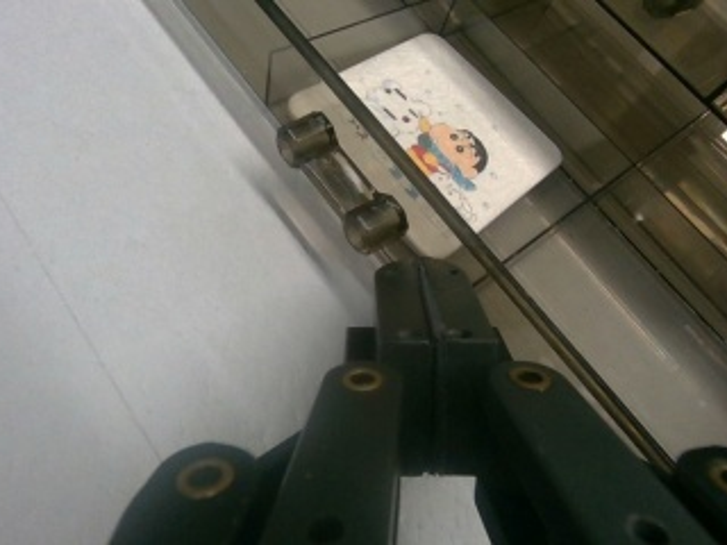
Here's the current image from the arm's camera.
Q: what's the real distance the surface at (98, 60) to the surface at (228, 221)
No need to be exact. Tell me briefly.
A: Approximately 6 cm.
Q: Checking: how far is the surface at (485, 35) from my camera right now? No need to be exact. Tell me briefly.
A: Depth: 16 cm.
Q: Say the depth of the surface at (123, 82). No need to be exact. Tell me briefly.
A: Depth: 12 cm.
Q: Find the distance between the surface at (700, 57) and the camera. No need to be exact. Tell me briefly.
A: Estimated at 12 cm.
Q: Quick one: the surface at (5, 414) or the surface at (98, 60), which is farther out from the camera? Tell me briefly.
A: The more distant is the surface at (98, 60).
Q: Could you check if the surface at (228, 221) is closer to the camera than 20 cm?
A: yep
